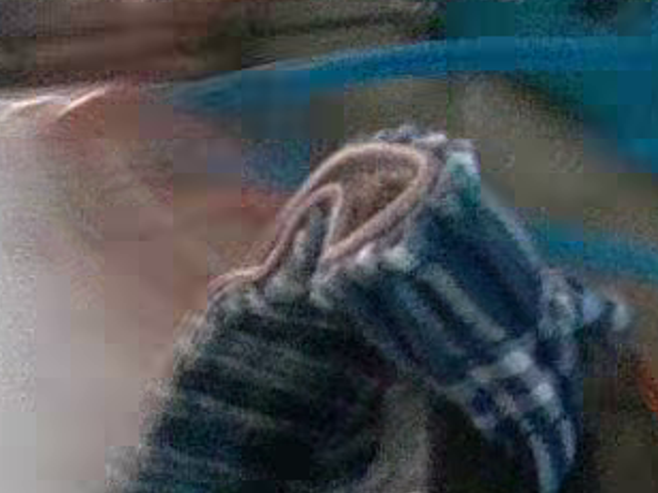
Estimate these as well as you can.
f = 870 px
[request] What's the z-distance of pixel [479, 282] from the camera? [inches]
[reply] about 2.5 in
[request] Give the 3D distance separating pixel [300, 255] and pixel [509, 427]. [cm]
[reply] about 3.4 cm
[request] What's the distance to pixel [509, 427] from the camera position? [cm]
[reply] about 6.5 cm
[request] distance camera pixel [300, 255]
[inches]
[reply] about 3.6 in
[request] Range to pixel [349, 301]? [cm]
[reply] about 7.1 cm
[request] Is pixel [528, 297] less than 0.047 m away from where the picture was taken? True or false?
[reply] false
